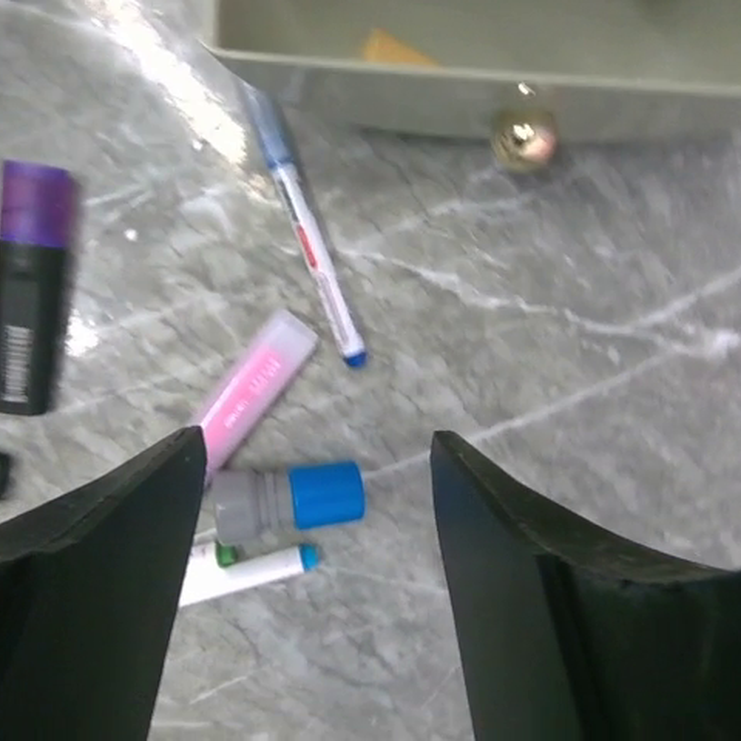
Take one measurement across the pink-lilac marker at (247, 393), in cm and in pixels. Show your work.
Actual size ≈ 2.3 cm
Edges: (225, 376), (267, 408)
Apparent size = sqrt((267 - 225)^2 + (408 - 376)^2) = 53 px
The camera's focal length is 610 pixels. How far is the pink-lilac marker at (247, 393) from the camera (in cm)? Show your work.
Depth = focal length * actual size / apparent size = 610 * 2.3 / 53 = 26.5 cm
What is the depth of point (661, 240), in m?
0.286
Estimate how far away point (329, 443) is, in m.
0.285
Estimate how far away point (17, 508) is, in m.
0.276
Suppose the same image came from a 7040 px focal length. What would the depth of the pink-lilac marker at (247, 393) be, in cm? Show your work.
Depth = focal length * actual size / apparent size = 7040 * 2.3 / 53 = 305.5 cm
